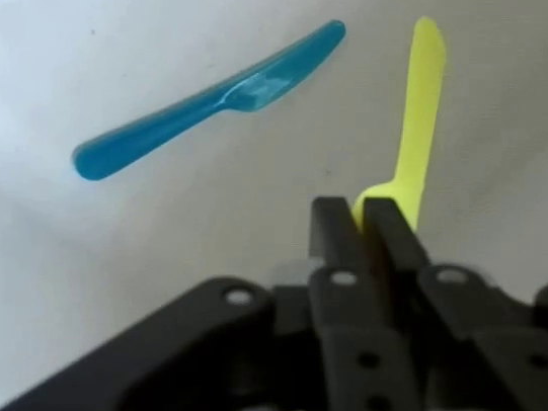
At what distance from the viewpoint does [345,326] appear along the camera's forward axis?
0.11m

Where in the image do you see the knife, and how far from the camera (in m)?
[211, 101], 0.425 m

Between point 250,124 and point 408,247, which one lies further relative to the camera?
point 250,124

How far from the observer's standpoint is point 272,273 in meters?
0.49

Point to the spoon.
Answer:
(421, 107)

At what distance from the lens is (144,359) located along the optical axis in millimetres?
104

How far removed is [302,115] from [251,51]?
0.05 meters

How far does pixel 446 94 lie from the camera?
17.95 inches

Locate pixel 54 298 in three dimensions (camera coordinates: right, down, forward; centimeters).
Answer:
(-11.8, 5.0, 39.2)

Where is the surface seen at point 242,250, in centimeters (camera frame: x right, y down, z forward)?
(-2.1, 2.9, 48.3)

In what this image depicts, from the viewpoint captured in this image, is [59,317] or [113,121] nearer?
[59,317]

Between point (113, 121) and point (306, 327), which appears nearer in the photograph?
point (306, 327)

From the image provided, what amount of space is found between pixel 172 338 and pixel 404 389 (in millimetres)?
34

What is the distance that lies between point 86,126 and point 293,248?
0.16 metres

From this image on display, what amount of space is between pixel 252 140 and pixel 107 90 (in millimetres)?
91

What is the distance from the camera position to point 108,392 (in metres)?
0.10

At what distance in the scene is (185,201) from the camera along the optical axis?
456 mm

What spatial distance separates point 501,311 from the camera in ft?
0.41

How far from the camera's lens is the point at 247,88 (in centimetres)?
42.6
